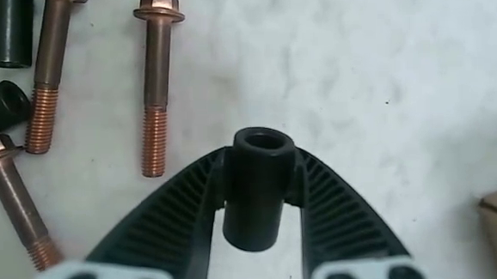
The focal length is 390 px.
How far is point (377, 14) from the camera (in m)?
0.165
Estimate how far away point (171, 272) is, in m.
0.079
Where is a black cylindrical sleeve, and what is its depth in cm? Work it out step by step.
Pixel: (257, 214)
Endpoints: (241, 248), (267, 128)
Span in the image = √((267 - 241)² + (248 - 128)²) = 123 px
Actual span ≈ 4.0 cm
Distance from the camera = focal length · actual span / span in the image = 390 · 4.0 / 123 = 12.7 cm
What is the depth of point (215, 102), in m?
0.163
